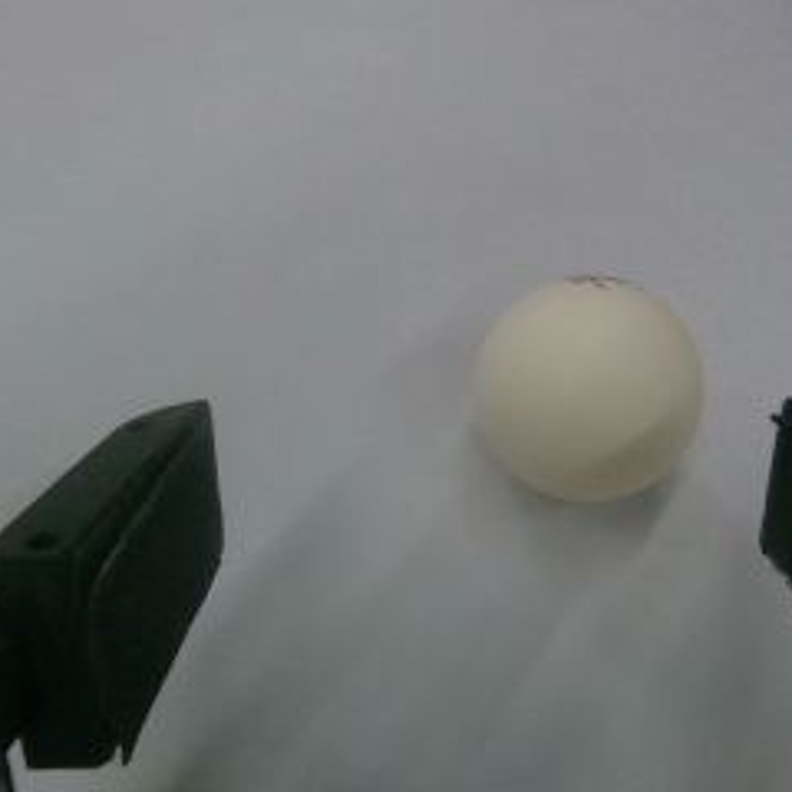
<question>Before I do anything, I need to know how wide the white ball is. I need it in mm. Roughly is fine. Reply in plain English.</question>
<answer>37 mm, roughly.</answer>
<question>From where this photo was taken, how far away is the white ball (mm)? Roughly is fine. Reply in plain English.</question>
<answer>Approximately 113 mm.</answer>
